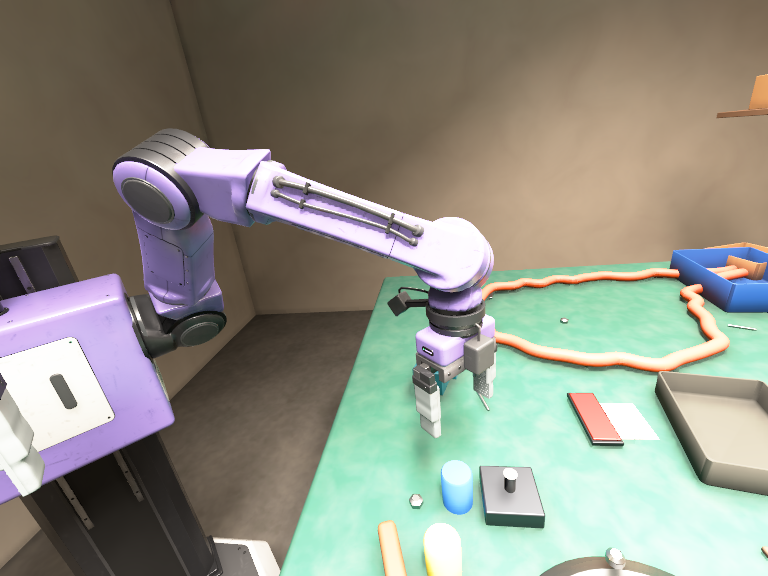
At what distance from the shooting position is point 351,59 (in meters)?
2.25

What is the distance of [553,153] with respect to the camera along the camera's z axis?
7.567 ft

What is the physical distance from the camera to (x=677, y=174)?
2.26m

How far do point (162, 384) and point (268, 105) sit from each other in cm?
233.3

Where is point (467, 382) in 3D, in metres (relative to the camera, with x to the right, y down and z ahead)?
(0.189, 0.214, 0.801)

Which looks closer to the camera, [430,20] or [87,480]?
[87,480]

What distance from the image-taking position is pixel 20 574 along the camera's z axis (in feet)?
4.09

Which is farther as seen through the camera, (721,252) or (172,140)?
(721,252)

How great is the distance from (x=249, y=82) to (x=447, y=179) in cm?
148.5

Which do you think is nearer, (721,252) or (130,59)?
(721,252)

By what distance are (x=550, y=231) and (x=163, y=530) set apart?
2567mm

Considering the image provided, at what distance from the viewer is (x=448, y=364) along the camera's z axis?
0.40 metres

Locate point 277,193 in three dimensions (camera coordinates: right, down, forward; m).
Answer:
(-0.108, -0.096, 0.358)

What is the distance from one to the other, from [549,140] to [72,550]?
2744 millimetres

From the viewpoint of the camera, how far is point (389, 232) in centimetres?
36.8

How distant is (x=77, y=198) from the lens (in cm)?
161.2

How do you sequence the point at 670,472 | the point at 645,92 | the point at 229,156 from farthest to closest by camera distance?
the point at 645,92 > the point at 670,472 > the point at 229,156

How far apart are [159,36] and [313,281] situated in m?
1.83

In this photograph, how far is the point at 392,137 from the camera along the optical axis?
239.4 centimetres

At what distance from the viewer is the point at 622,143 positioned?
2234 millimetres

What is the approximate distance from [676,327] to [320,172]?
2.24 metres

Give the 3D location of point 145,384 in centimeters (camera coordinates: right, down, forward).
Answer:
(-37.7, 15.2, 55.9)

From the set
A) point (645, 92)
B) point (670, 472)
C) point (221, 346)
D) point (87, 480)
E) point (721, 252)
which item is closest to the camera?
point (670, 472)
